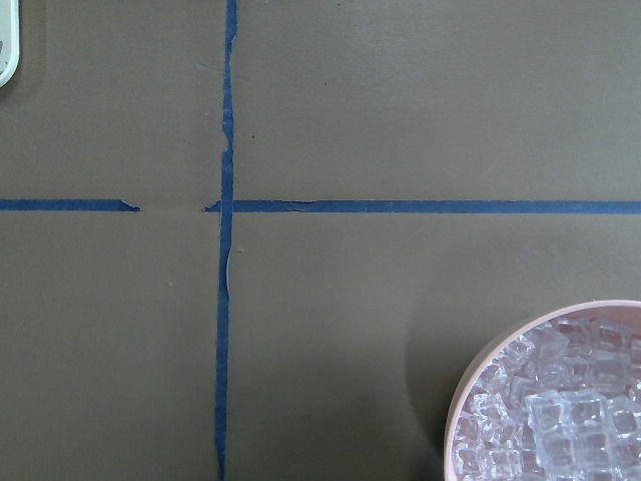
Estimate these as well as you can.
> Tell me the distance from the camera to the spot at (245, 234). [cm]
38.3 centimeters
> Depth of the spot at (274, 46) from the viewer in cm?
38.6 centimeters
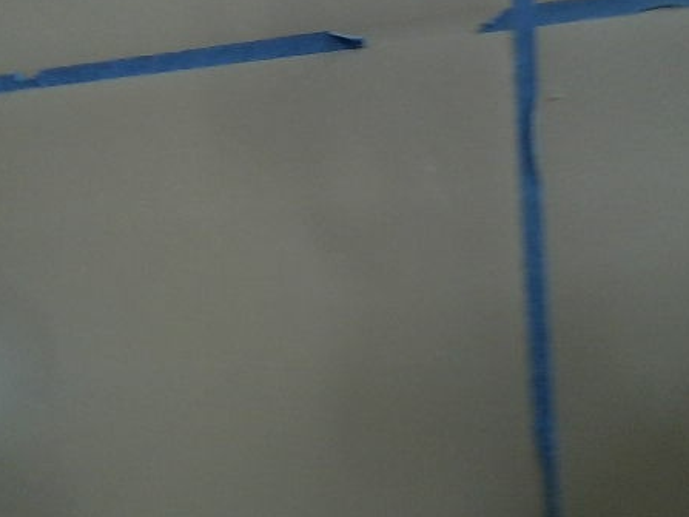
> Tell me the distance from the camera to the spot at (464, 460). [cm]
34.7 centimeters
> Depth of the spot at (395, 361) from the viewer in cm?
35.1 centimeters
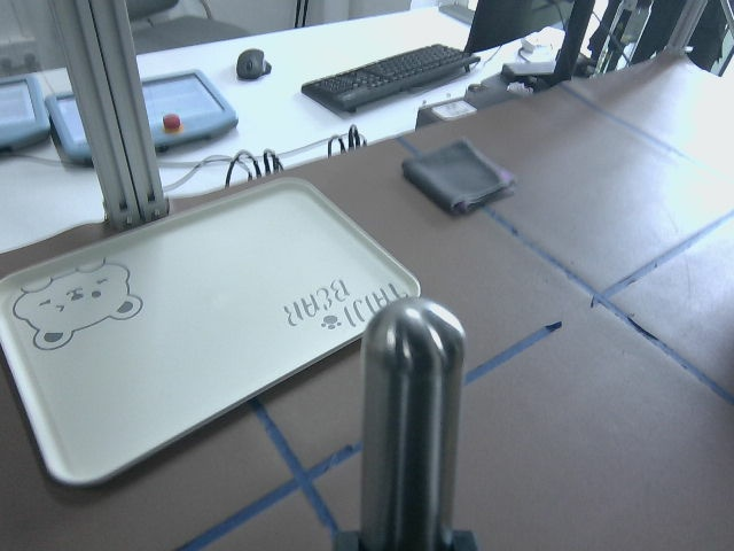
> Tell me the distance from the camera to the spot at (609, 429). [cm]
48.8 centimeters
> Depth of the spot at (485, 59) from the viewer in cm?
134.7 centimeters
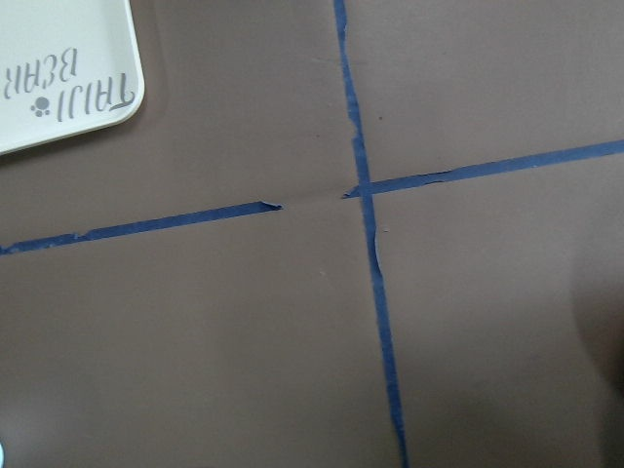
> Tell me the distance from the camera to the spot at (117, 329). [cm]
41.3 centimeters
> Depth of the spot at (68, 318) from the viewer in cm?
42.1 centimeters
